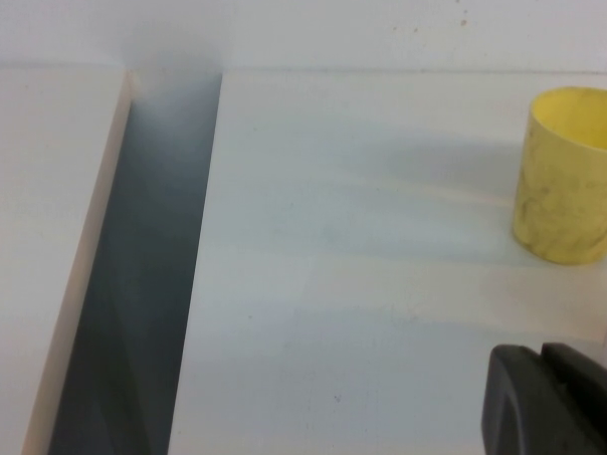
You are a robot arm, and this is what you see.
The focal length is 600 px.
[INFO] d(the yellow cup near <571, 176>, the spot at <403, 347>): 5 inches
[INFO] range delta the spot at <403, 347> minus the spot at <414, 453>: 2 inches
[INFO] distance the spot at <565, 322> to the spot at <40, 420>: 11 inches
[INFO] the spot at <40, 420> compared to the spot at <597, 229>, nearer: the spot at <40, 420>
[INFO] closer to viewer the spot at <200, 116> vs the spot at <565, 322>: the spot at <565, 322>
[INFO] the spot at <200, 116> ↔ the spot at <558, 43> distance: 14 inches
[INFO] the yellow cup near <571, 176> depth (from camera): 13 inches
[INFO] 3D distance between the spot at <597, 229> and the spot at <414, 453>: 7 inches
